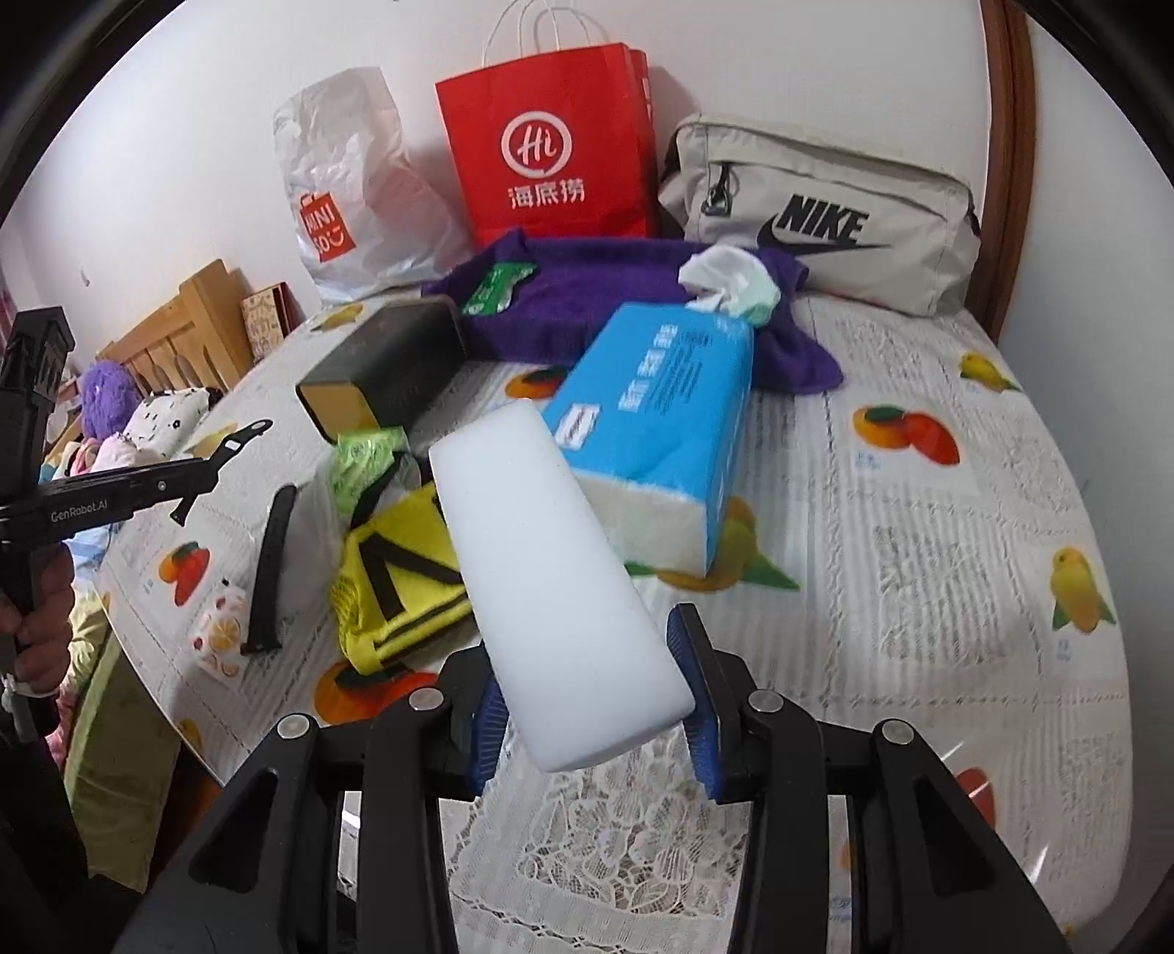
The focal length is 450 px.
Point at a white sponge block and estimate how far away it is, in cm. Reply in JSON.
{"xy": [588, 677], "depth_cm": 8.5}
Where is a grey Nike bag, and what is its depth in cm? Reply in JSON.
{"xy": [886, 233], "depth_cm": 32.2}
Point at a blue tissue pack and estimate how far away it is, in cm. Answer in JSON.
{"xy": [646, 419], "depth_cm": 19.2}
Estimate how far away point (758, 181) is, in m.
0.350
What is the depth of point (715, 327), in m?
0.239
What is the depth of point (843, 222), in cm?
33.4
